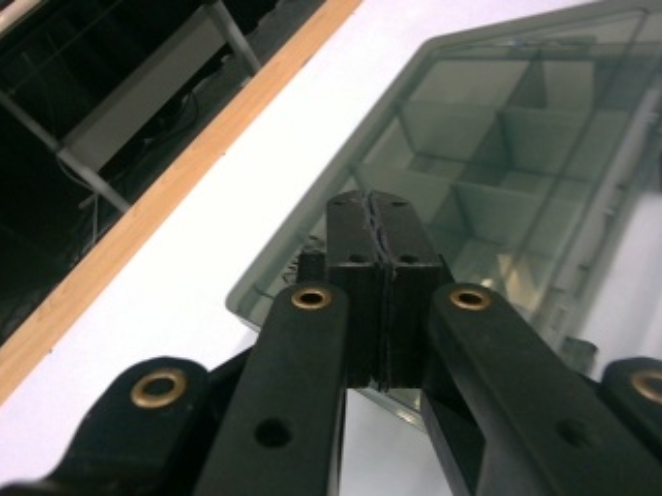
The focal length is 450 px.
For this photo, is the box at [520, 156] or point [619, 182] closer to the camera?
Point [619, 182].
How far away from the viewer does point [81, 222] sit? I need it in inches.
71.5 inches.
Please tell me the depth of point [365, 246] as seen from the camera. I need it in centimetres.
8.9 centimetres.
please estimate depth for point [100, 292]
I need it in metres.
0.375 metres.
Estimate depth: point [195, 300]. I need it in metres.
0.292 metres.
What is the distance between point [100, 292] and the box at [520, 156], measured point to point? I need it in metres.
0.336 metres.
